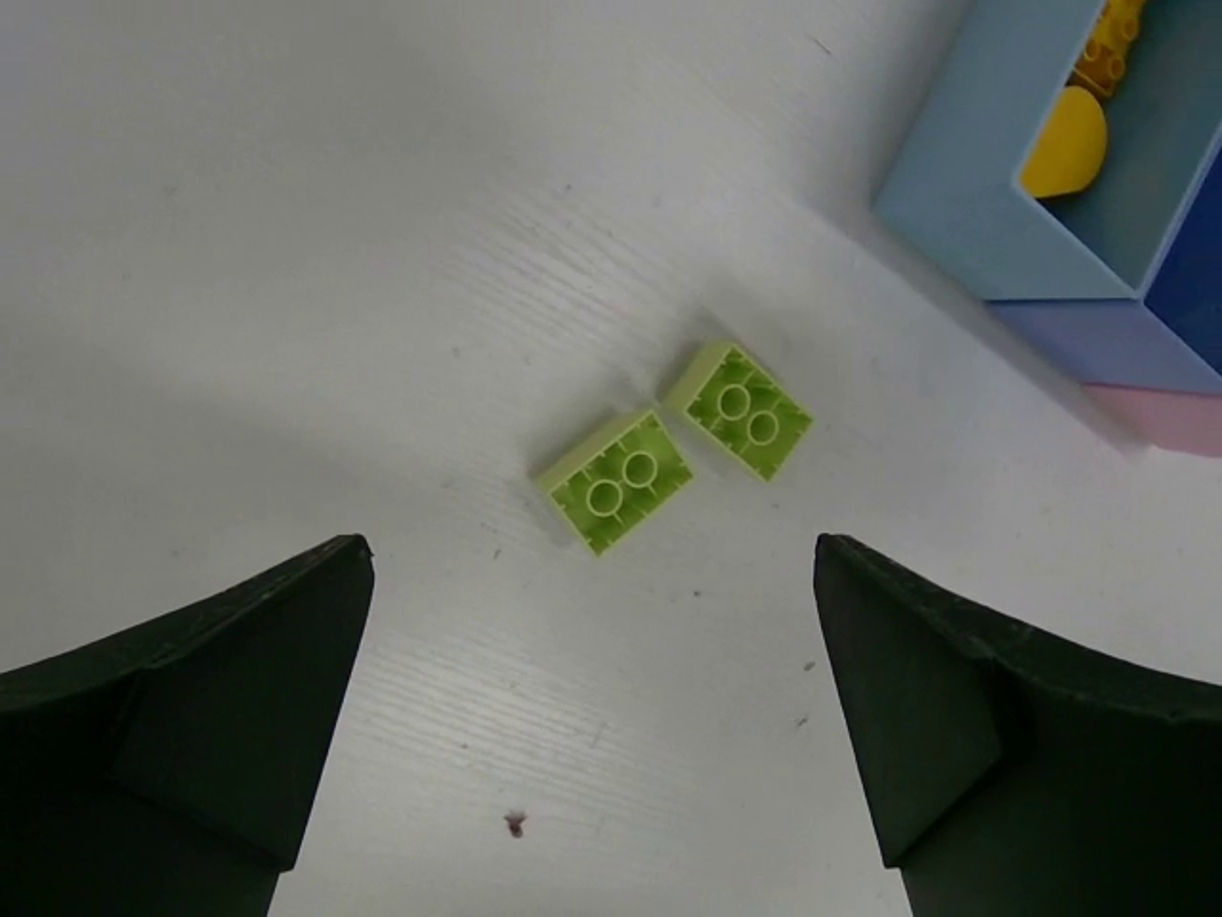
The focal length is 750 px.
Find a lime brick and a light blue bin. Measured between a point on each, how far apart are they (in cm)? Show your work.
Lime brick: pixel (728, 392), depth: about 27.7 cm
Light blue bin: pixel (951, 195), depth: about 25.6 cm
Gap across the image: about 10.0 cm
Depth gap = 27.7 - 25.6 = 2.1 cm
Total distance = sqrt(gap across the image^2 + depth gap^2) = sqrt(10.0^2 + 2.1^2) = 10.2 cm
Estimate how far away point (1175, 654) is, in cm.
42.6
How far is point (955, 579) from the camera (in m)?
0.355
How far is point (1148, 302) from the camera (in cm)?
33.7
